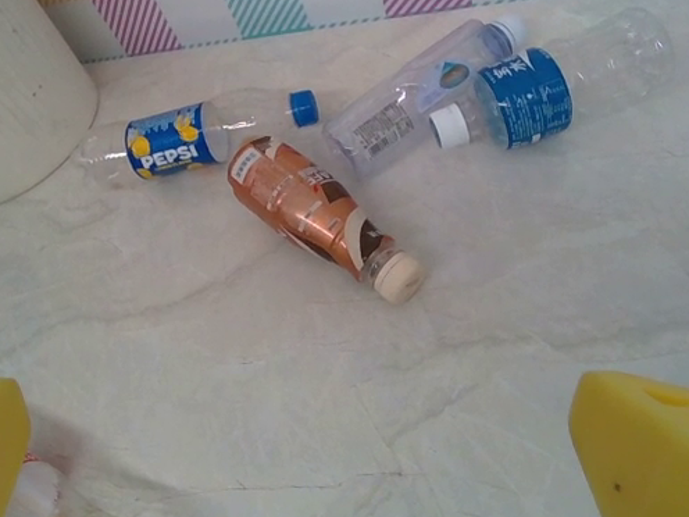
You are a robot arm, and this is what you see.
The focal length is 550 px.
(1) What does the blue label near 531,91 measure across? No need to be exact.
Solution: Just about 5 centimeters.
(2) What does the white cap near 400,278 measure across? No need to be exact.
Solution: Just about 3 centimeters.
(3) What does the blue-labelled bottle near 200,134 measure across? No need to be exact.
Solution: Just about 5 centimeters.
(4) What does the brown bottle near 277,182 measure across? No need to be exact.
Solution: Just about 5 centimeters.
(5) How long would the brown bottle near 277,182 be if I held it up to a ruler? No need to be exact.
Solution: Around 16 centimeters, longest side.
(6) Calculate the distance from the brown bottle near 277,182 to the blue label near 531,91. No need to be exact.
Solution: ~19 centimeters
